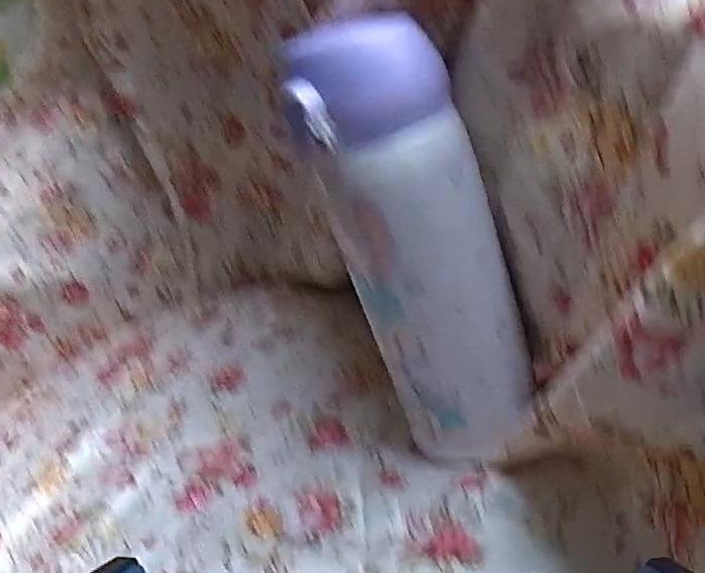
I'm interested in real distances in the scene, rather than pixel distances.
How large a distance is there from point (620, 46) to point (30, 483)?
1.518 feet

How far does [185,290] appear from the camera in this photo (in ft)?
2.088

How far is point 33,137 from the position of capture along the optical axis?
2.092 ft

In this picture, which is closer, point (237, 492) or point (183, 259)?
point (237, 492)

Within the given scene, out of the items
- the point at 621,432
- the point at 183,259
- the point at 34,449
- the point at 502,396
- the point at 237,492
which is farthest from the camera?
the point at 183,259

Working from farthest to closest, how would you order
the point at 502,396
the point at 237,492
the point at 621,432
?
the point at 237,492, the point at 502,396, the point at 621,432

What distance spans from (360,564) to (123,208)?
0.417 m

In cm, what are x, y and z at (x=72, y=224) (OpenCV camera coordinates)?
(-24.3, -5.8, 62.4)

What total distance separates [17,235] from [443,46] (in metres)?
0.481

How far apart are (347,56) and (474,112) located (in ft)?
0.203

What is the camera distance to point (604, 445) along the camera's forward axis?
0.225 metres

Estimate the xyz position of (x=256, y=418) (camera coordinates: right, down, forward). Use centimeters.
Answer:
(-5.6, 7.6, 43.2)

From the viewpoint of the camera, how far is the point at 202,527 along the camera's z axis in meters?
0.372

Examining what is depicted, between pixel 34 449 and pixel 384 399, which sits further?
pixel 34 449

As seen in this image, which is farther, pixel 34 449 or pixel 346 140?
pixel 34 449

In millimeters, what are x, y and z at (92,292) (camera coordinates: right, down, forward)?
(-229, 1, 638)

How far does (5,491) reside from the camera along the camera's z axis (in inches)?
19.64

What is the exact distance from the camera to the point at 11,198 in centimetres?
62.7

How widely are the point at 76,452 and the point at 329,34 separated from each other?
355 mm

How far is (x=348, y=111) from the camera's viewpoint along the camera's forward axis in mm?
256

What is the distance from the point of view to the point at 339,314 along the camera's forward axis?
50.6 cm

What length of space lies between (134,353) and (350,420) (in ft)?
0.834

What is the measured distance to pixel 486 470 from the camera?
0.307 meters
